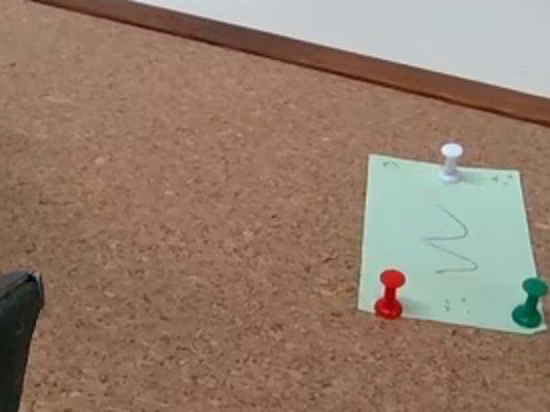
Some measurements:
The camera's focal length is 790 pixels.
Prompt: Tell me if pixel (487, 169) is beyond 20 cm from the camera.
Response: Yes

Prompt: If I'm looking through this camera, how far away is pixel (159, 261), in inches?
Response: 8.9 in

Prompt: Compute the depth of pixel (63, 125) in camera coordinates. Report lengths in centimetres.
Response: 28.1 cm

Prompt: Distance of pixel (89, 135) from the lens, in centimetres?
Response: 27.7 cm

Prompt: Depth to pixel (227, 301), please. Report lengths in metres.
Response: 0.215 m

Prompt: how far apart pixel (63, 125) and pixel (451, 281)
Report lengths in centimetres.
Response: 14.7 cm

